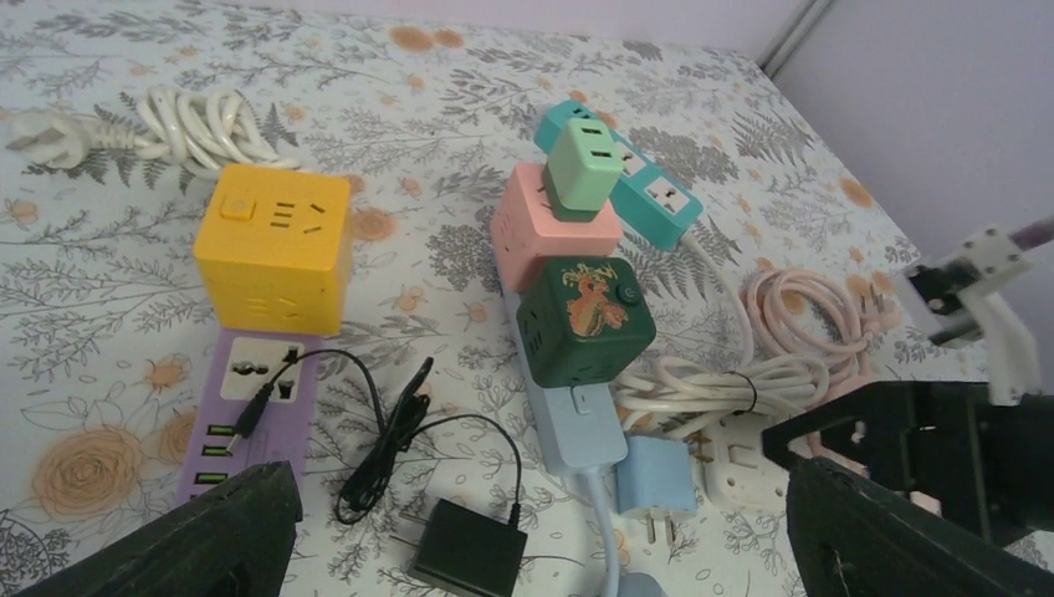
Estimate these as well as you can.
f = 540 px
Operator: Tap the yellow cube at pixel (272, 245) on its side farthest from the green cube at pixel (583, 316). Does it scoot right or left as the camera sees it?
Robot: Right.
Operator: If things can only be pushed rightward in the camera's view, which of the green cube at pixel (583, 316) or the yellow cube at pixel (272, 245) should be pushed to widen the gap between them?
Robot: The green cube.
